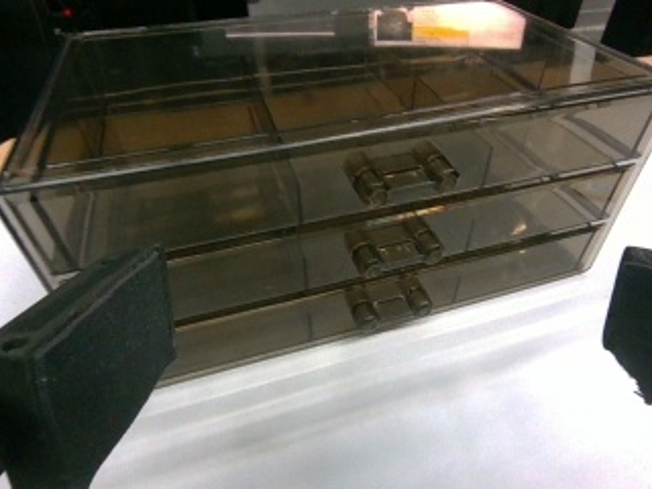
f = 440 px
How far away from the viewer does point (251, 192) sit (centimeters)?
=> Maybe 14.5 centimeters.
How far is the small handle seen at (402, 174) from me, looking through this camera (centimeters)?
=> 15.1 centimeters from the camera.
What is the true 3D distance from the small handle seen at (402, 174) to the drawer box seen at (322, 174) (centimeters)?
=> Around 2.7 centimeters, point to point.
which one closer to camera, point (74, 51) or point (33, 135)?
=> Point (33, 135) is nearer the lens.
